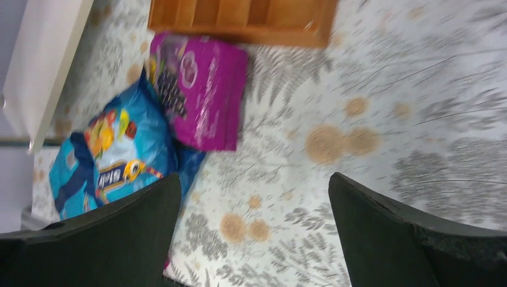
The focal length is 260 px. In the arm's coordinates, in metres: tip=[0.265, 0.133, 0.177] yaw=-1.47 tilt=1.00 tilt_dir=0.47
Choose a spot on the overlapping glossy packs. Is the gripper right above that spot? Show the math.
Overlapping glossy packs: at (202, 95)
Where the gripper would land: (329, 165)
Gap right in the picture: about -0.129 m
Gap up in the picture: about 0.082 m
Picture right, in the arm's axes = (cos(yaw), sin(yaw)) = (cos(-1.47), sin(-1.47)) = (0.101, -0.995)
Picture up, in the arm's axes = (-sin(yaw), cos(yaw)) = (0.995, 0.101)
Move = gap right * picture right + gap up * picture up = -0.129 * (0.101, -0.995) + 0.082 * (0.995, 0.101) = (0.069, 0.137) m
Target = tip + move = (0.265, 0.133) + (0.069, 0.137) = (0.334, 0.270) m
Distance to move = sqrt(0.069^2 + 0.137^2) = 0.153 m
Lined up (within 0.02 m)? 0.153 >= 0.02, so no
